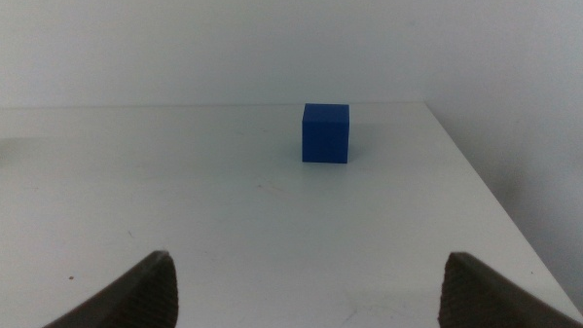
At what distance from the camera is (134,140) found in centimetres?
55.0

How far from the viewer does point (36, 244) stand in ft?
1.216

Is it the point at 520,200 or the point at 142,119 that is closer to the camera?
the point at 142,119

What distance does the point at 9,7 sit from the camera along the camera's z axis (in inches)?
23.10

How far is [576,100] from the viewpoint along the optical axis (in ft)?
1.745

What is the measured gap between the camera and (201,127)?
0.585 metres

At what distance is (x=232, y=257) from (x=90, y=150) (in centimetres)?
27.6

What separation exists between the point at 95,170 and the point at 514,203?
582 millimetres

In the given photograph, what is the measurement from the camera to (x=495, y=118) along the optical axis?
66.4 cm

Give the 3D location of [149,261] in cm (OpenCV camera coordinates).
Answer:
(-3.4, 2.4, 10.6)

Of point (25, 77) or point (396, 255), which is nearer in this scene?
point (396, 255)

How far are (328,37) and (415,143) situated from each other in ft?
0.633

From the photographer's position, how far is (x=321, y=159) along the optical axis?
490mm

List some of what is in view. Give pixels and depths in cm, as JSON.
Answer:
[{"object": "blue cube", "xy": [324, 132], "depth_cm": 46.9}]

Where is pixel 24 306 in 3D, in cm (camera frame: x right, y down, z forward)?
(-19.0, 10.1, 31.0)

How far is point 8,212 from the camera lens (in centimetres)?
41.2

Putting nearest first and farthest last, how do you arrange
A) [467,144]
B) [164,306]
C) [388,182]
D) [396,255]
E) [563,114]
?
[164,306] → [396,255] → [388,182] → [563,114] → [467,144]

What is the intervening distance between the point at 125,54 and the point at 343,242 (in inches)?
17.06
